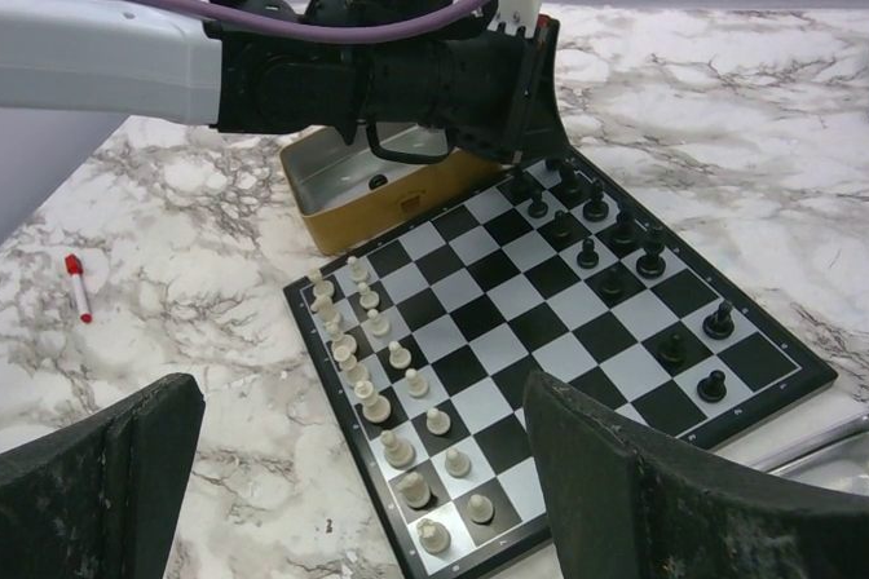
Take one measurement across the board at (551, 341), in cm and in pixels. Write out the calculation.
Actual span ≈ 28.1 cm
Endpoints: (351, 450), (702, 260)
Apparent span = √((702 − 351)² + (450 − 260)²) = 399 px
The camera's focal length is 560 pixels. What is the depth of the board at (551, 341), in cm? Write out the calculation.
Distance from the camera = focal length × actual span / apparent span = 560 × 28.1 / 399 = 39.4 cm
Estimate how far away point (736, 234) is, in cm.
41.6
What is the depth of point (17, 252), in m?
0.676
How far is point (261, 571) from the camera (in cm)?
37.7
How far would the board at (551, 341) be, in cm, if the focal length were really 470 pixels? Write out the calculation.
Distance from the camera = focal length × actual span / apparent span = 470 × 28.1 / 399 = 33.1 cm
